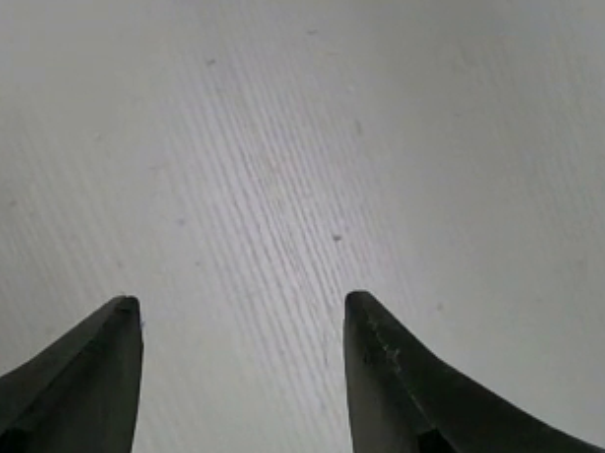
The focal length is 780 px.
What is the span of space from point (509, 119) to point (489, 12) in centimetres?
4.7

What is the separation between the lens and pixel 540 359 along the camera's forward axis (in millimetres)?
352

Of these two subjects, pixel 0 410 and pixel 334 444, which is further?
pixel 334 444

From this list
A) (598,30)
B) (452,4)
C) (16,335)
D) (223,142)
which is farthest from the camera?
(598,30)

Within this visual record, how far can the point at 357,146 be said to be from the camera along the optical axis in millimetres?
324

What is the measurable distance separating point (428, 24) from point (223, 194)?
0.376 feet

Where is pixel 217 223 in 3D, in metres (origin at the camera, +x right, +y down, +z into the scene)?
(-0.034, -0.001, 0.308)

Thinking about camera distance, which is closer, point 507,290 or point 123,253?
point 123,253

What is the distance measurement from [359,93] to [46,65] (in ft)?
0.41

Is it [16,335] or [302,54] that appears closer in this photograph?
[16,335]

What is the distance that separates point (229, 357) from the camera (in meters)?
0.31

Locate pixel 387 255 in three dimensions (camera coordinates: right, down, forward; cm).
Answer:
(3.5, 1.2, 32.9)

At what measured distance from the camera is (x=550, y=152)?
0.35 metres

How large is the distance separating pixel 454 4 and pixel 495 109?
0.159 ft

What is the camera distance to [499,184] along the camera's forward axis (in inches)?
13.54

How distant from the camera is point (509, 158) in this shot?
0.34 m

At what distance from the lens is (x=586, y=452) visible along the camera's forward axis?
2.99 inches

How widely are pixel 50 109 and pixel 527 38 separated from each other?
0.676 ft

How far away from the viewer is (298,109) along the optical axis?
317 millimetres

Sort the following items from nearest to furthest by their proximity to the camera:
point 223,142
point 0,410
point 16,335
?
point 0,410, point 16,335, point 223,142

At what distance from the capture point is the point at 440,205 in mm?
336

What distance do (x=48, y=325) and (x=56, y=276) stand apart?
0.02m

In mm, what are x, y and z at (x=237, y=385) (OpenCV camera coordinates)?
(-26, 63, 312)
